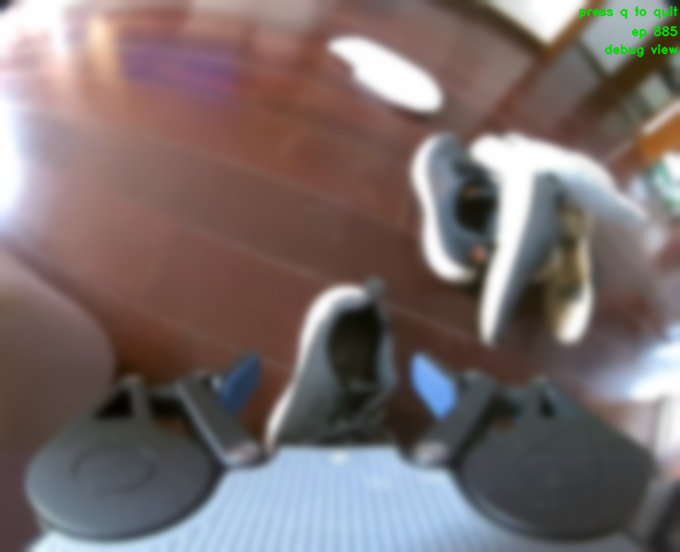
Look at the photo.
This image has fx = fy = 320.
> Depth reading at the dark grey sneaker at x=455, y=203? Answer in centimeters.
38.7
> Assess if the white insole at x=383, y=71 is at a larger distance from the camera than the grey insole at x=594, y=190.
yes
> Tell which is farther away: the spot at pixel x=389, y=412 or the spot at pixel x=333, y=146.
spot at pixel x=333, y=146
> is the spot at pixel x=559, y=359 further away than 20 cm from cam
yes
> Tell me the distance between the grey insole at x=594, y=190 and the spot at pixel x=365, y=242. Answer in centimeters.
35.9
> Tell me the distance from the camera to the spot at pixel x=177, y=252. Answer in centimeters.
35.3
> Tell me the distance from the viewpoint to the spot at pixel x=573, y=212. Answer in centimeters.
42.4
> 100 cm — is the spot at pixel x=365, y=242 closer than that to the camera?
yes
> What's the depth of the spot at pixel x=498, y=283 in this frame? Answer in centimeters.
35.9
